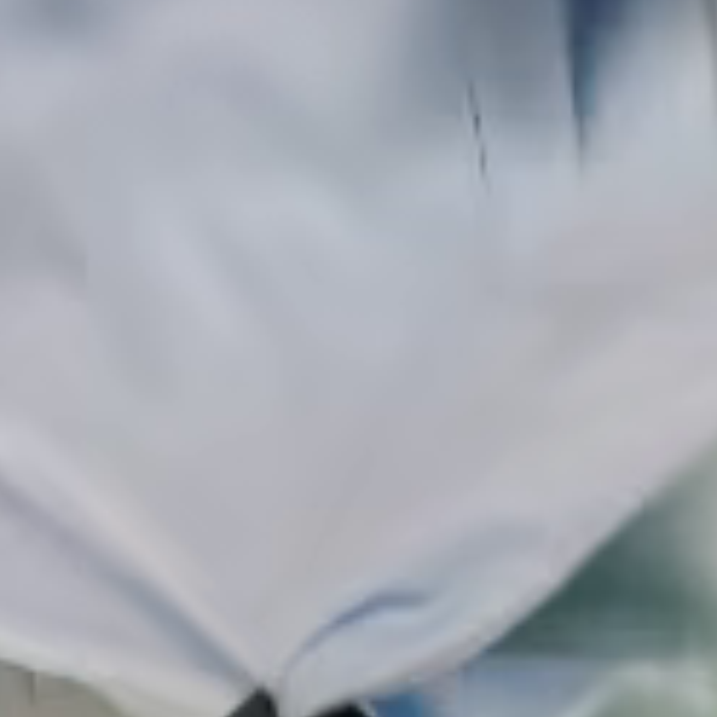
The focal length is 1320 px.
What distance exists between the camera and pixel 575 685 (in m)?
0.36

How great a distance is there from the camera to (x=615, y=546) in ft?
1.15

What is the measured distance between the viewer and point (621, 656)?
13.95 inches

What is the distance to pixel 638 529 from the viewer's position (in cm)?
34.8

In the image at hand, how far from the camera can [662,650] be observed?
35.0 cm

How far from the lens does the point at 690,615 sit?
34.6 cm

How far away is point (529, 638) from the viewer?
14.21 inches
